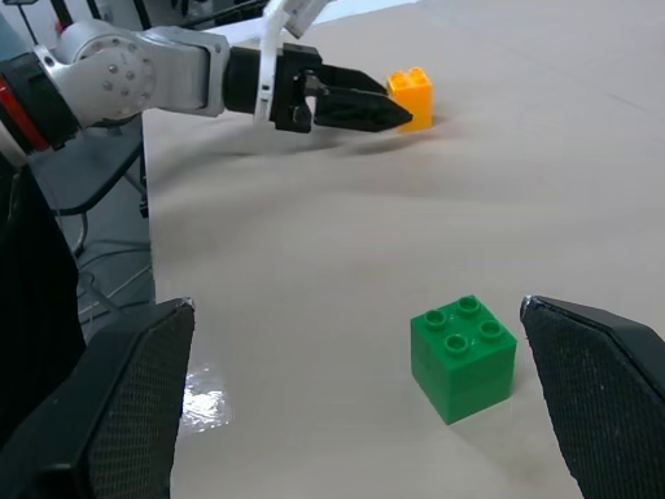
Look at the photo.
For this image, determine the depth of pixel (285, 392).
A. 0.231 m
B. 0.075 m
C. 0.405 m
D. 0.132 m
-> A.
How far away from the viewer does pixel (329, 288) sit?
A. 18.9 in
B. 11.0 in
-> B.
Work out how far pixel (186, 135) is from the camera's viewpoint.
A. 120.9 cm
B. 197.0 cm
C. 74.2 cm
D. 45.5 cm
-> D.
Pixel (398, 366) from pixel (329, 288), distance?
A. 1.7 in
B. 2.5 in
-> B.
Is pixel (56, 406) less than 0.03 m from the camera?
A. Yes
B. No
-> B.
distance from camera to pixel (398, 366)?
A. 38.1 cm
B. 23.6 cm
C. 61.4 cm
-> B.
